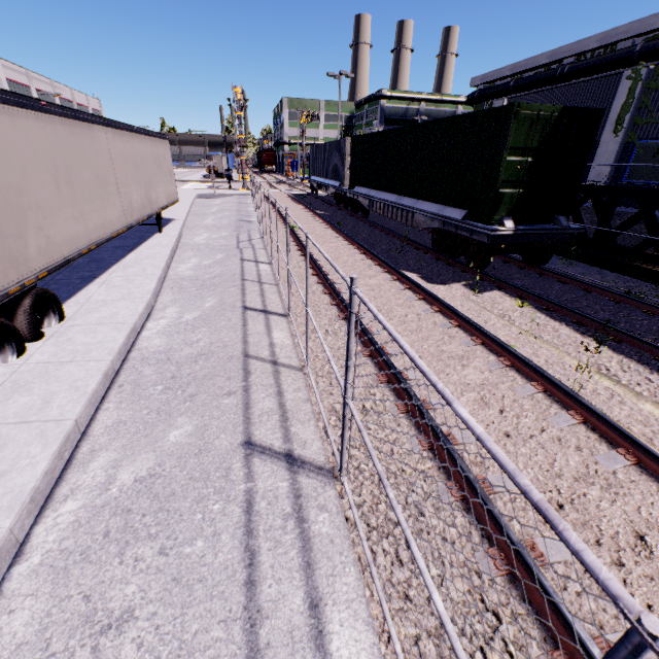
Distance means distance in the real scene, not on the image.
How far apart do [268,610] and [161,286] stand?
349 inches

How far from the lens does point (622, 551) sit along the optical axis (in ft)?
8.97

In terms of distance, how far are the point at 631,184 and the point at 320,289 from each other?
48.6 ft

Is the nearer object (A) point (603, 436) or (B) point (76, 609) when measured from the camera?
(B) point (76, 609)

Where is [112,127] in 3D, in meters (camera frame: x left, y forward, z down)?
(6.01, 9.14, -5.61)

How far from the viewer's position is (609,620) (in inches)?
90.9

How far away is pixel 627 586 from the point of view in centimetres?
251

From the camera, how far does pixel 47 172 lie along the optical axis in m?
6.15

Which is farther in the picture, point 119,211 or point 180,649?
point 119,211

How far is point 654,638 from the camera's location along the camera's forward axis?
666mm

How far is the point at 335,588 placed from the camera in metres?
2.58

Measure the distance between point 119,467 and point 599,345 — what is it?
7072 millimetres

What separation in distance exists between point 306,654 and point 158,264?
9949 millimetres

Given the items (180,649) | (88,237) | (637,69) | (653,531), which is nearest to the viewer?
(180,649)

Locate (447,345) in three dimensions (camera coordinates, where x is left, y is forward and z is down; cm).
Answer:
(-207, 579, 28)

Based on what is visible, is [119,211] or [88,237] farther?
[119,211]

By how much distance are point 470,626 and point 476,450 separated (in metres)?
1.69

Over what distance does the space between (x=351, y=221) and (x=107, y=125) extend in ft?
37.4

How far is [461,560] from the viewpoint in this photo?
2.63 m

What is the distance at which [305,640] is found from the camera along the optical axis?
2.29m

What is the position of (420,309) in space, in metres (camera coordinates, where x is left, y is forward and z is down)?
(-1.99, 7.19, -0.44)

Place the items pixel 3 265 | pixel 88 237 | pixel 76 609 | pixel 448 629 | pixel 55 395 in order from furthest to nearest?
pixel 88 237, pixel 3 265, pixel 55 395, pixel 76 609, pixel 448 629

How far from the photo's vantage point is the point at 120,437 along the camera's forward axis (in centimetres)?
434
